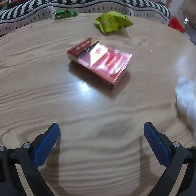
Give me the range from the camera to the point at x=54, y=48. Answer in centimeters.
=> About 18.2 cm from the camera.
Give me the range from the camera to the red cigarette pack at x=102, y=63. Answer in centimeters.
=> About 14.0 cm from the camera.
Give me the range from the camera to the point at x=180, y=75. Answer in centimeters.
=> About 18.5 cm from the camera.
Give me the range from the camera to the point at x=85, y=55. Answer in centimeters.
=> About 14.5 cm from the camera.
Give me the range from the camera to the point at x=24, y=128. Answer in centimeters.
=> About 11.4 cm from the camera.
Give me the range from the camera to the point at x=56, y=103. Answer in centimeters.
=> About 13.5 cm from the camera.
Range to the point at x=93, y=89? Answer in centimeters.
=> Its depth is about 14.9 cm.
